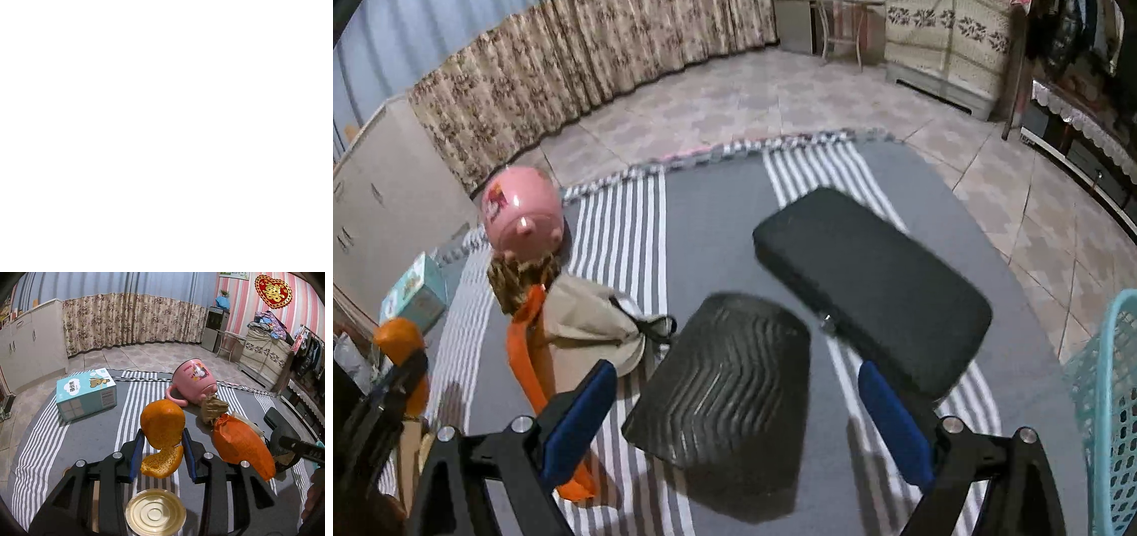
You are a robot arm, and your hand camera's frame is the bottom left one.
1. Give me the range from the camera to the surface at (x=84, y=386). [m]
0.178 m.
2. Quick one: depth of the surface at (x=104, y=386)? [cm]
19.0 cm.
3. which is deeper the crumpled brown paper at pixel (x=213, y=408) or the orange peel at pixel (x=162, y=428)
The crumpled brown paper.
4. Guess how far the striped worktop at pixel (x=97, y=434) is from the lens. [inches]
6.6 in.
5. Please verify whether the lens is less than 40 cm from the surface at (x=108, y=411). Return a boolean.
True
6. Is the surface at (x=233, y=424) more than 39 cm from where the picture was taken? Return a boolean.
False
